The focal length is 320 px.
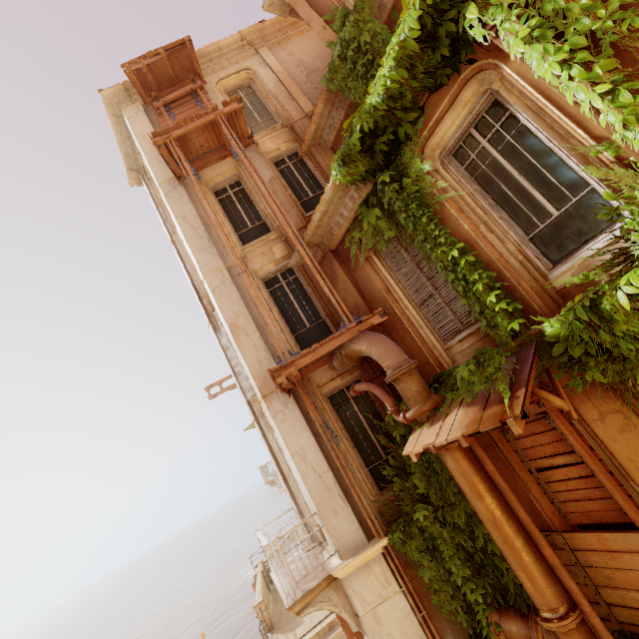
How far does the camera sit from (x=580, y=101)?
347cm

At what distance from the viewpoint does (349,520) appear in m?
6.92

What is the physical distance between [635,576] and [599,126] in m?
5.98

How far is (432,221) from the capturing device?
5559 mm

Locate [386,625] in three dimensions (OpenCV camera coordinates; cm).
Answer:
(131, 595, 621)

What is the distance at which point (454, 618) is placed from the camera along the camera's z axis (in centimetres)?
613

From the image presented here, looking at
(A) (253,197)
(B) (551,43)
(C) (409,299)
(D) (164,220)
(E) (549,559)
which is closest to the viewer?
(B) (551,43)

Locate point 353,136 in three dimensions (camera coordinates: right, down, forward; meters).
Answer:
(0.61, -3.22, 5.62)

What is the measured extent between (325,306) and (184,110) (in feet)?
29.5

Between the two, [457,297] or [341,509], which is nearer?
[457,297]

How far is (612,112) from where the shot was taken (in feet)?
10.7

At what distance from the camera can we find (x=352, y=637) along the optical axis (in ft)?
25.9

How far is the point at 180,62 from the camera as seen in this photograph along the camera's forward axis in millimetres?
10758

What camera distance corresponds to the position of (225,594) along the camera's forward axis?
188 ft

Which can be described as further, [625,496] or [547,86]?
[625,496]

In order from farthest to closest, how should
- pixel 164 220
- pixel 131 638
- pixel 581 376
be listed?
pixel 131 638 → pixel 164 220 → pixel 581 376

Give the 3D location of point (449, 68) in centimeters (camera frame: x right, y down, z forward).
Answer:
(193, -371, 472)

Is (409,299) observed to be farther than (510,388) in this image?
Yes

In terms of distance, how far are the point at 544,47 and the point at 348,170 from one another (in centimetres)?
322

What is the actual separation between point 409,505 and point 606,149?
6803mm

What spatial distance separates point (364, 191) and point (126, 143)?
38.1 ft

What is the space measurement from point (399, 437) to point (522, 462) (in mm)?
2256

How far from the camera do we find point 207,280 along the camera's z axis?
9039 millimetres
